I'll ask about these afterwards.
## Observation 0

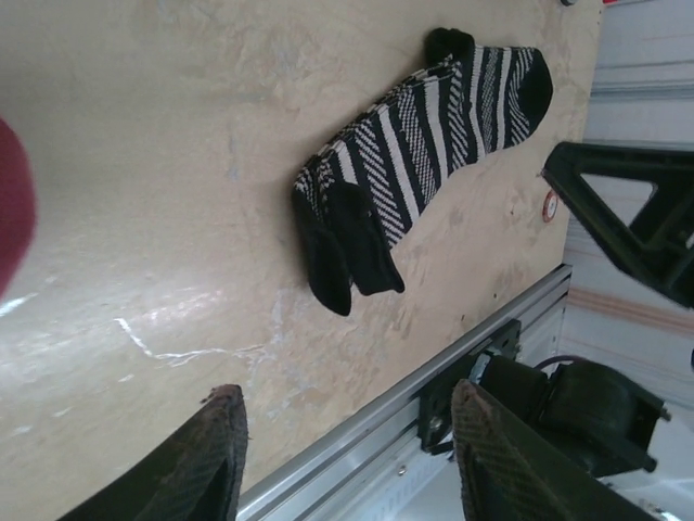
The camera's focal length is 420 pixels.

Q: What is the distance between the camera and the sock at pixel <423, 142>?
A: 10.7 inches
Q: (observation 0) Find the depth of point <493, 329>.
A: 18.2 inches
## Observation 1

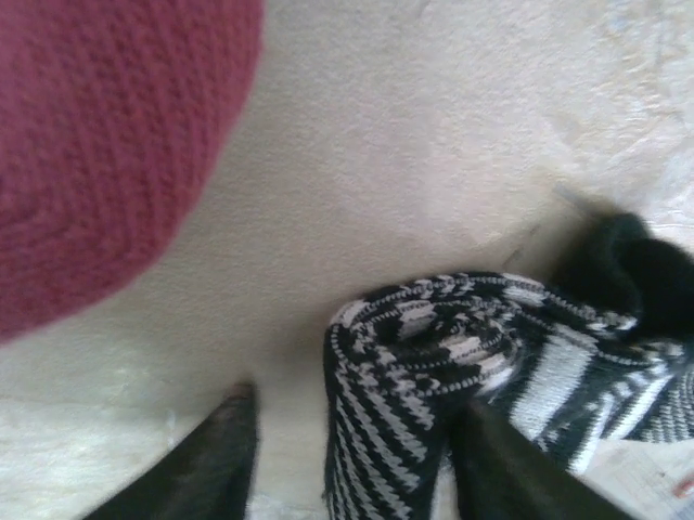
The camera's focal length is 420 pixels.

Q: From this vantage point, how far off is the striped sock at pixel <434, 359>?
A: 2.9 inches
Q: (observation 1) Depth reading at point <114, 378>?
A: 3.2 inches
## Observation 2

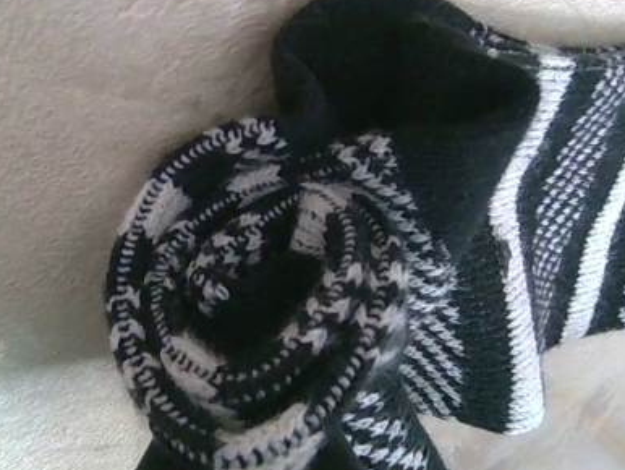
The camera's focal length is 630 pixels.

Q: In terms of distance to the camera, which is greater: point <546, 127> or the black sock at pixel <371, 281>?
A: point <546, 127>
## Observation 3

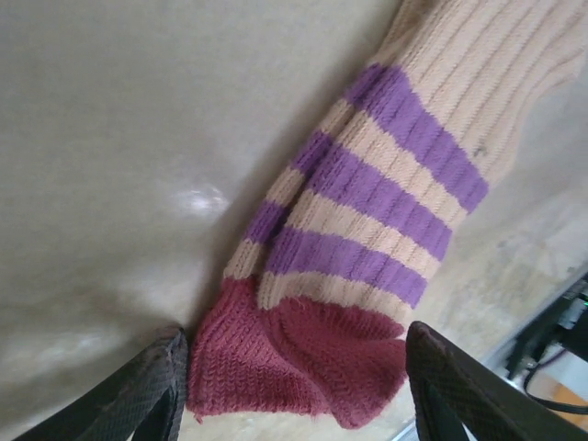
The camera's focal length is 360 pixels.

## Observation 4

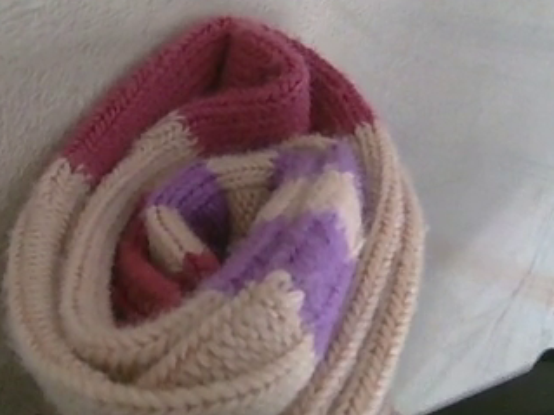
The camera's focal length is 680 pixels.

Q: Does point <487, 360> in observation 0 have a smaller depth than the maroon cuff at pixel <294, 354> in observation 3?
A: no
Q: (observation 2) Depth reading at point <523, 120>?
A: 3.4 inches
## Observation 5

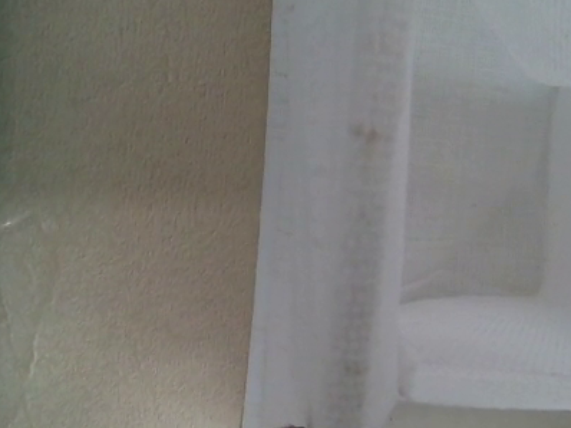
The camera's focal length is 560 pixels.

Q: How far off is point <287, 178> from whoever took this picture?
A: 5.6 inches
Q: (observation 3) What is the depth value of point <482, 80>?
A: 4.4 inches
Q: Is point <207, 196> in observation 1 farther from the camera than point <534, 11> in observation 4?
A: no
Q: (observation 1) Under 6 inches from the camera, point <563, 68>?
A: yes
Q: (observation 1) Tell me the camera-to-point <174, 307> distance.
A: 3.0 inches
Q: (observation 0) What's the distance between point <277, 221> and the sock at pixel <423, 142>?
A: 4.6 inches
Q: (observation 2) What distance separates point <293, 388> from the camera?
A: 2.8 inches
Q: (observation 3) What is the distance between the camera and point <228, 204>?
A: 3.4 inches
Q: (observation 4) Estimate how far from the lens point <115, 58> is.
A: 3.5 inches
